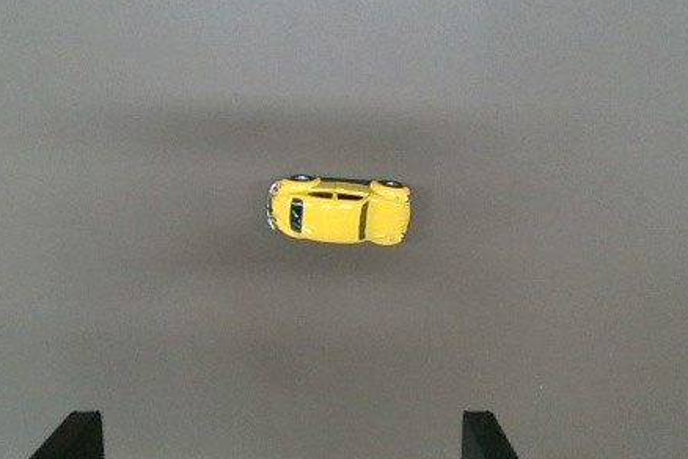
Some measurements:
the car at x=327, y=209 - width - 4.9 centimetres
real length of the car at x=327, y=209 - 10.7 centimetres
